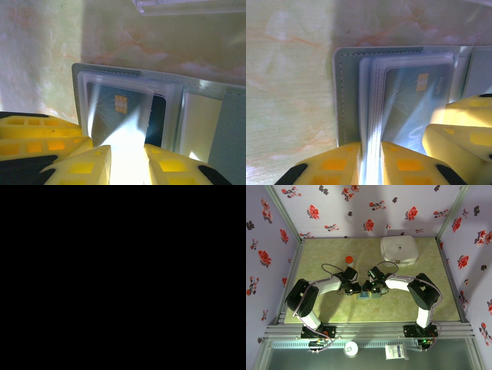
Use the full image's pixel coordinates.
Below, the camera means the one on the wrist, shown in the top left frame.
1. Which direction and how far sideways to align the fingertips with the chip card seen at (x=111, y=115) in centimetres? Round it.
Left 1 centimetre.
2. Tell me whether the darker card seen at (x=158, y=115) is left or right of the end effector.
Right.
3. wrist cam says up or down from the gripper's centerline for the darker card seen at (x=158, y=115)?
Up.
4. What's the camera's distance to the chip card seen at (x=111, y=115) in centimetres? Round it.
10 centimetres.
